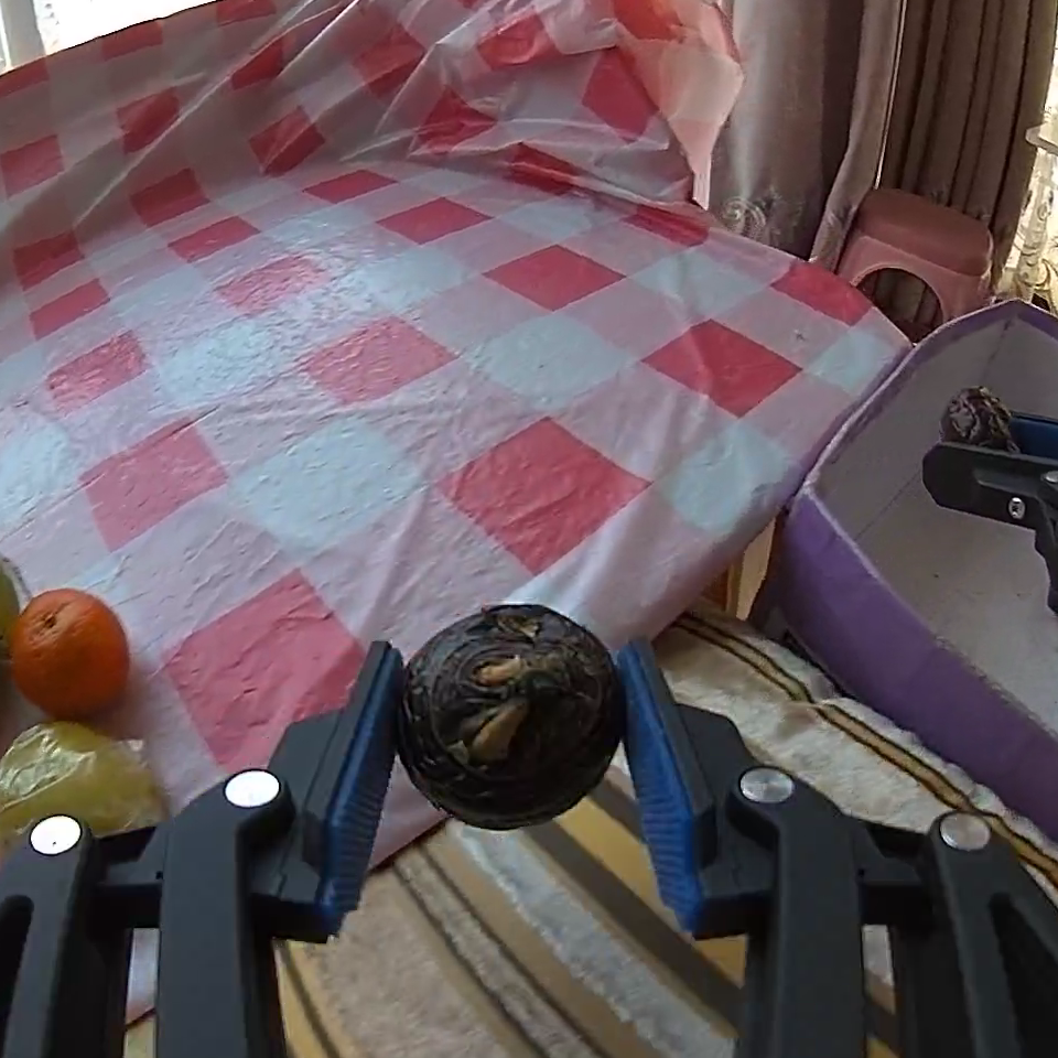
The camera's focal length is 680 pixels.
In terms of depth, which comes first from the camera: the striped blanket near <516, 959> or the purple box near <956, 694>?
A) the striped blanket B) the purple box
A
To pick up the dark wrinkled round fruit near <507, 715>, how wide is it across?
A) 1.9cm B) 3.8cm
B
What's the camera's distance to the pink stool near <920, 241>?
A) 171.0cm B) 31.7cm C) 55.6cm D) 97.6cm
D
Depth-wise, which is further back, the checked cloth near <320, 385> or the dark wrinkled round fruit near <507, 715>?
A) the dark wrinkled round fruit B) the checked cloth
B
